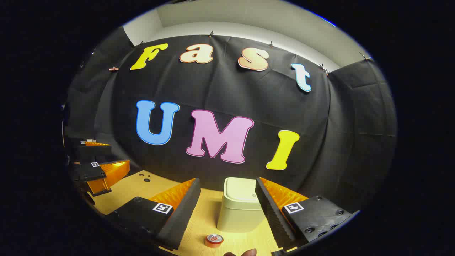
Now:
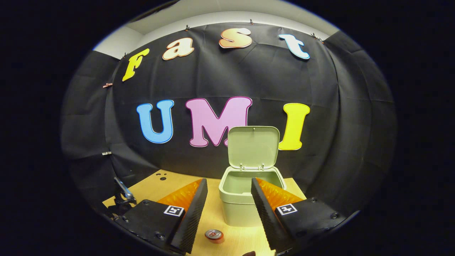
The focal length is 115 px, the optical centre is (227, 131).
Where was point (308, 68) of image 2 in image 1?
[307, 100]
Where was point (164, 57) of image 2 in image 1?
[181, 58]
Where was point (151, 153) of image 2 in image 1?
[139, 152]
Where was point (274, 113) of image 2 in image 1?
[269, 137]
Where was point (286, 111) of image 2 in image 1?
[280, 137]
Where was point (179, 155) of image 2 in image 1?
[169, 160]
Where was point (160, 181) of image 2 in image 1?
[143, 182]
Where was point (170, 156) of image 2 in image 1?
[159, 159]
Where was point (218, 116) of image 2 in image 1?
[220, 131]
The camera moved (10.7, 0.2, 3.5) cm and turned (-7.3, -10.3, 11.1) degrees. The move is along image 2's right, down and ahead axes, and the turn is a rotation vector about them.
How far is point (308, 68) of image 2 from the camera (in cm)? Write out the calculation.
Same point in image 1: (307, 100)
Lens distortion: too large to triangulate
Estimated depth: about 42.1 cm
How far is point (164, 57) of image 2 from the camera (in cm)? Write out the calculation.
Same point in image 1: (181, 58)
Lens distortion: too large to triangulate
Estimated depth: about 49.7 cm
